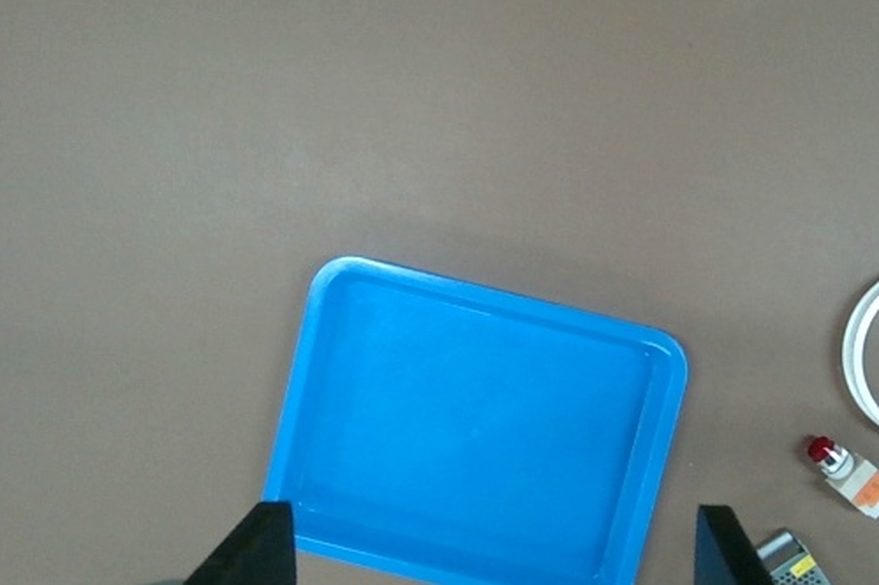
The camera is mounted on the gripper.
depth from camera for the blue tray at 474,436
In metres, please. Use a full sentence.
In this image, the depth of the blue tray at 474,436 is roughly 0.622 metres.
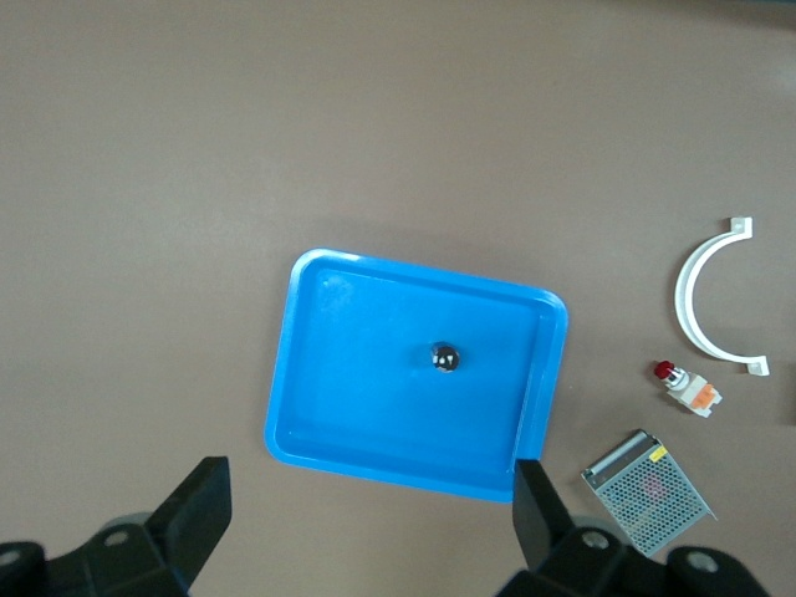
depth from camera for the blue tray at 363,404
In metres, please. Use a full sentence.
In this image, the depth of the blue tray at 363,404 is roughly 0.607 metres.
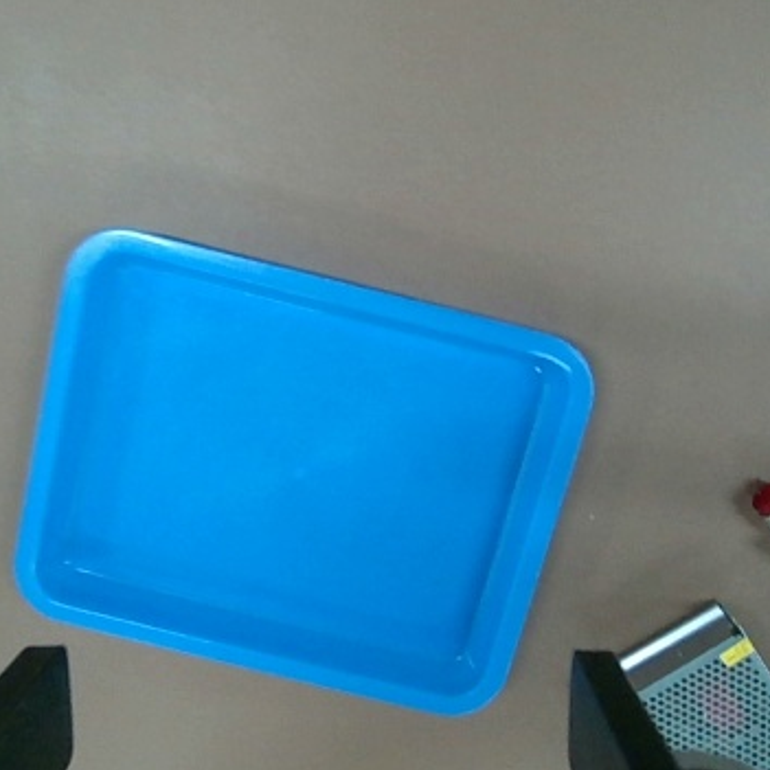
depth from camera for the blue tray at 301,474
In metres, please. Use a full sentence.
In this image, the depth of the blue tray at 301,474 is roughly 0.571 metres.
